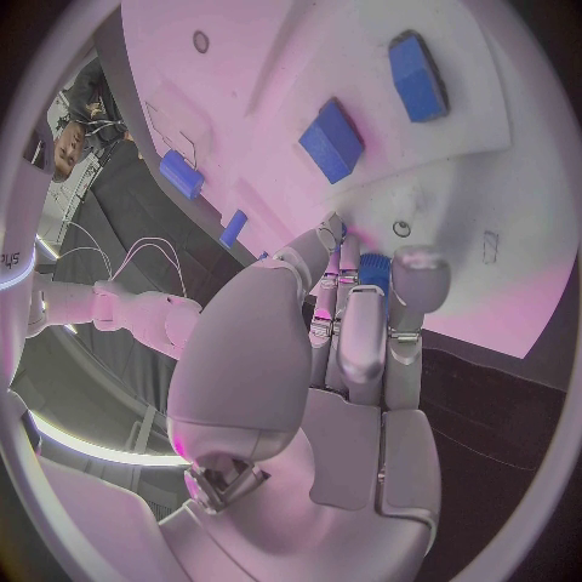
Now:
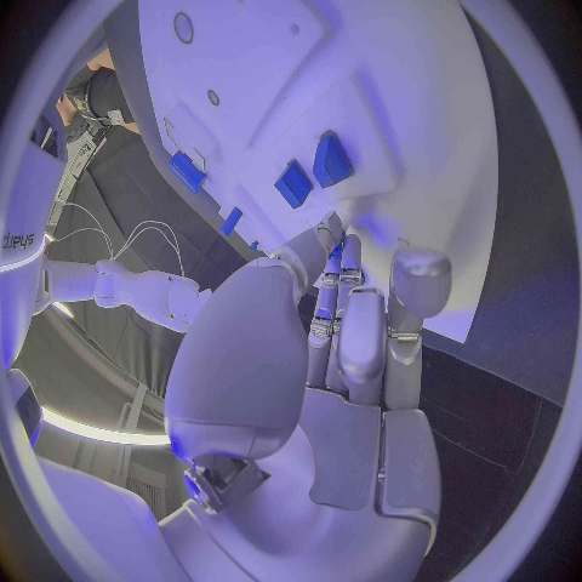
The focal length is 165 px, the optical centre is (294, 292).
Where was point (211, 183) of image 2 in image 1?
[209, 186]
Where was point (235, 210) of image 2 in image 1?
[238, 214]
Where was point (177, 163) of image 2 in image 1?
[168, 163]
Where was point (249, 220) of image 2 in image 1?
[255, 224]
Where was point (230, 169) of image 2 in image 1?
[229, 157]
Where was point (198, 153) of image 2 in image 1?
[186, 138]
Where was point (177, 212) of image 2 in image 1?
[181, 230]
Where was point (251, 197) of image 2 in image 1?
[257, 192]
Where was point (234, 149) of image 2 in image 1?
[232, 124]
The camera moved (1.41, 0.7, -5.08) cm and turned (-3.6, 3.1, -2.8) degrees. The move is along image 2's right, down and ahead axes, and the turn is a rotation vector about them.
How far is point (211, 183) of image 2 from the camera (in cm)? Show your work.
Same point in image 1: (209, 186)
Lens distortion: too large to triangulate
Depth by eye ~ 24.6 cm
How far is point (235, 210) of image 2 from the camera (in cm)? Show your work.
Same point in image 1: (238, 214)
Lens distortion: too large to triangulate
Depth by eye ~ 22.3 cm
